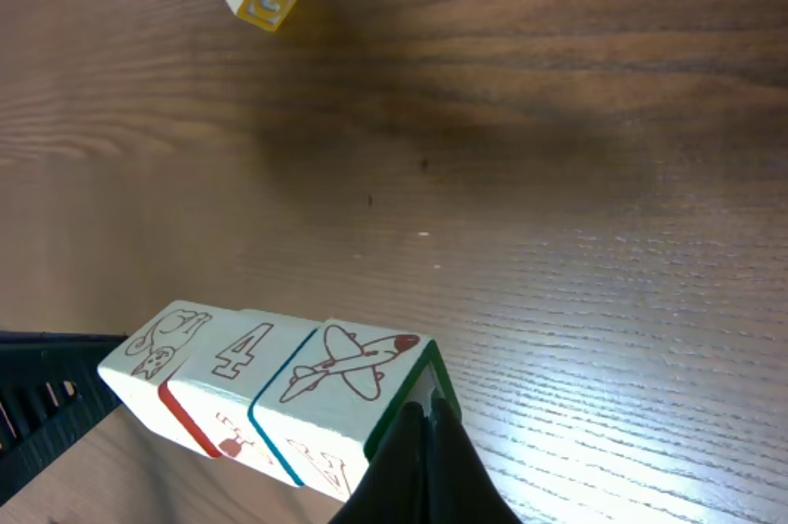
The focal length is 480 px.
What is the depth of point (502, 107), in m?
0.215
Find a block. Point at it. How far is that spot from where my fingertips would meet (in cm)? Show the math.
Where the fingertips would meet: pixel (412, 440), depth ≈ 9.5 cm
Block: pixel (363, 367), depth ≈ 10.0 cm
Ahead = object depth - fingertip depth = 10.0 - 9.5 = 0.5 cm
Right of the fingertips ≈ -1.0 cm
Down from the fingertips ≈ -1.3 cm
Straight-line distance = √(ahead² + right² + down²) = √(0.5² + (-1.0)² + (-1.3)²) = 1.7 cm
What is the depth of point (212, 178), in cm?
32.7
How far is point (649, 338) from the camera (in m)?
0.189
